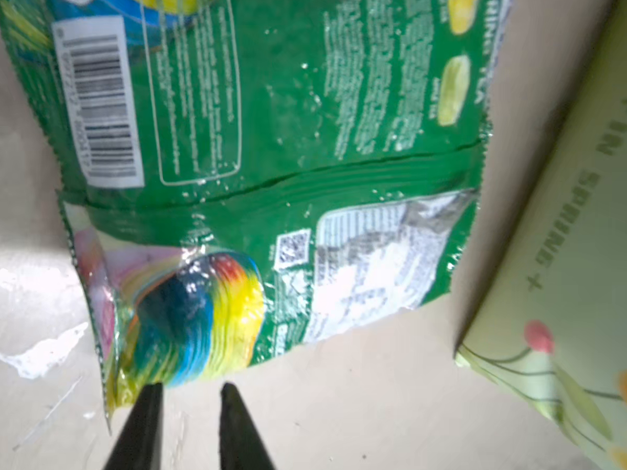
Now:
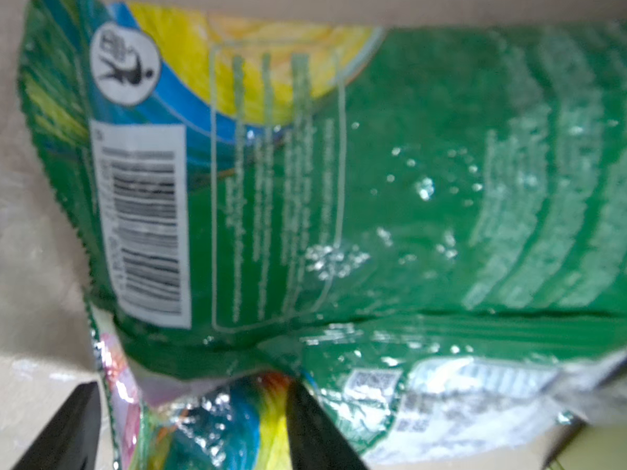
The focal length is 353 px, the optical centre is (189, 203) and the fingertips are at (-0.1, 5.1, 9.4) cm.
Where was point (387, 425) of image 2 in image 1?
[310, 285]
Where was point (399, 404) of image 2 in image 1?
[314, 261]
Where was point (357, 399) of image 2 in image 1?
[285, 267]
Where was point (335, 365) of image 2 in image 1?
[264, 235]
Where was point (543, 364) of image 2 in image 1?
[395, 200]
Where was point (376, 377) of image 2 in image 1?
[294, 241]
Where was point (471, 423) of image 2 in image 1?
[367, 266]
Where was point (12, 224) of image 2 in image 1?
out of view
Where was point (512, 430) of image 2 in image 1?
[401, 275]
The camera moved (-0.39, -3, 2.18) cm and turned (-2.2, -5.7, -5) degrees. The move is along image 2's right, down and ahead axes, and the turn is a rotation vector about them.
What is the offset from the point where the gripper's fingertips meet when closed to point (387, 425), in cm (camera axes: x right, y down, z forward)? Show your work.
Match in image 1: (310, 285)
Lens distortion: small
With the camera's turn undone = (310, 285) rotated by (2.2, 5.7, 5) degrees = (342, 286)
Disparity in y = 286 - 425 = -139 px
Pixels from centre = 286 - 203 = 83 px
Depth = (focal length × move down - pixels from centre × move ahead) / disparity = (353 × (-3) - 83 × 2.18) / (-139) = (-1059 - 180.94) / (-139) = -1239.94 / (-139) = 8.9 cm
Right of the camera ≈ 5.0 cm
Down from the camera ≈ 5.3 cm
From the fingertips = (right, down, depth) - fingertips = (5.0, 5.3, 8.9) - (-0.1, 5.1, 9.4) = (5.1, 0.2, -0.5) cm
Between the fingers? no
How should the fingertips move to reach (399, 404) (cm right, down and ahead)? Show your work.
Match in image 1: (314, 261)
Lens distortion: small
With the camera's turn undone = (314, 261) rotated by (2.2, 5.7, 5) degrees = (349, 262)
Disparity in y = 262 - 404 = -142 px
Pixels from centre = 262 - 203 = 59 px
Depth = (focal length × move down - pixels from centre × move ahead) / disparity = (353 × (-3) - 59 × 2.18) / (-142) = (-1059 - 128.62) / (-142) = -1187.62 / (-142) = 8.4 cm
Right of the camera ≈ 5.0 cm
Down from the camera ≈ 4.5 cm
From the fingertips = (right, down, depth) - fingertips = (5.0, 4.5, 8.4) - (-0.1, 5.1, 9.4) = (5.1, -0.6, -1.0) cm
Between the fingers? no
